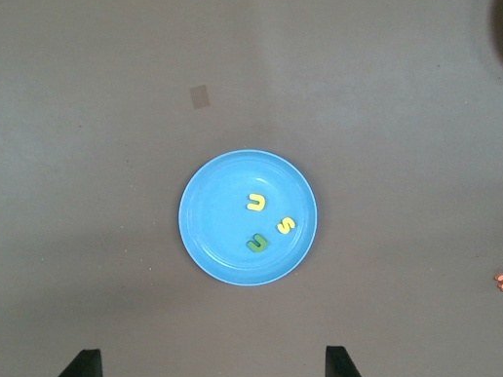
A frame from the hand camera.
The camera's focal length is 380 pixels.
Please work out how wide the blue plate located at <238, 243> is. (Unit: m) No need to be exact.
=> 0.20 metres.
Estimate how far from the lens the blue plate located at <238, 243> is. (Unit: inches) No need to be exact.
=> 22 inches.
